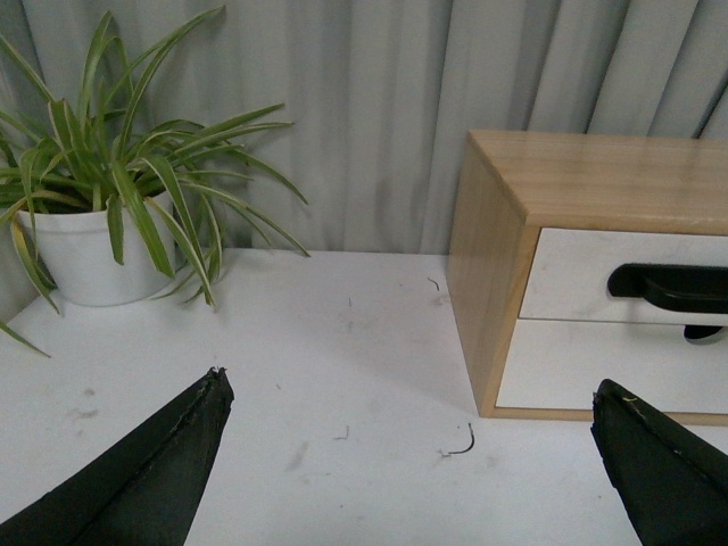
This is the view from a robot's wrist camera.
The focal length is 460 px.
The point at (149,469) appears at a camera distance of three inches.
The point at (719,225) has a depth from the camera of thirteen inches.
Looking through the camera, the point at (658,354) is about fifteen inches away.
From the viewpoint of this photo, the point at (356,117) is twenty-four inches away.
